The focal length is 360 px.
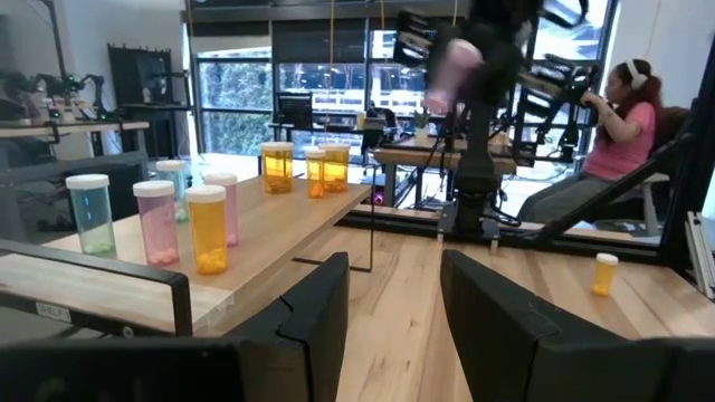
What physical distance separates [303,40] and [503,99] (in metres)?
4.49

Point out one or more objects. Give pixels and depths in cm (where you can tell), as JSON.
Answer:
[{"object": "person", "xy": [626, 112]}, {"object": "bottle", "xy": [449, 69], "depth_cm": 35.6}]

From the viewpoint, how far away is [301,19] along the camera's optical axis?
430.8 centimetres

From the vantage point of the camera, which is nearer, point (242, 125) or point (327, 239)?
point (327, 239)

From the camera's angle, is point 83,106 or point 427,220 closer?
point 427,220

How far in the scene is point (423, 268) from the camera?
2.021 ft

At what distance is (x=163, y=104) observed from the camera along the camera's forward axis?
379.3 centimetres

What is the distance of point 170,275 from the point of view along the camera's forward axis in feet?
0.61

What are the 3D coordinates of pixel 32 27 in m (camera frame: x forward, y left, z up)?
(3.187, 2.913, 1.573)

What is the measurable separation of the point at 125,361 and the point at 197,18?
557.8 cm

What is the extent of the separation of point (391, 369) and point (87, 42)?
449.0cm

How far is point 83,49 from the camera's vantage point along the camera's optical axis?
347.3 cm

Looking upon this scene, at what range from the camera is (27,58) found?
3.17 meters

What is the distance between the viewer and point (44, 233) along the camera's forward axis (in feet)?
9.05

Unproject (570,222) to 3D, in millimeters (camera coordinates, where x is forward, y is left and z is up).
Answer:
(688, -400, -35)

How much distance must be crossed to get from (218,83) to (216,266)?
4.98 metres

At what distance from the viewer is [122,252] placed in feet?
0.96

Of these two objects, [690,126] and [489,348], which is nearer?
[489,348]
